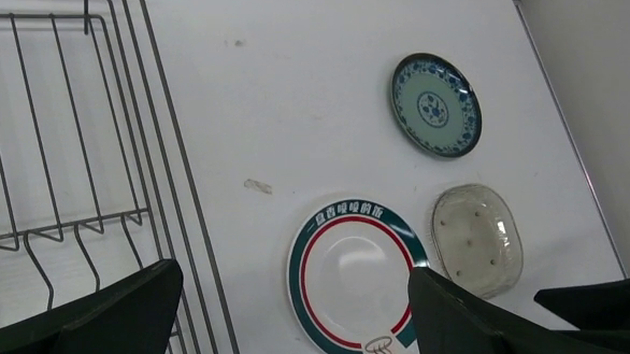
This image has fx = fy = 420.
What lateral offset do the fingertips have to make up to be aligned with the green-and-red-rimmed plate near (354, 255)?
5.3 centimetres right

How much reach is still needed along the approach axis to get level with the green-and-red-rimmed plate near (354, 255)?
18.8 centimetres

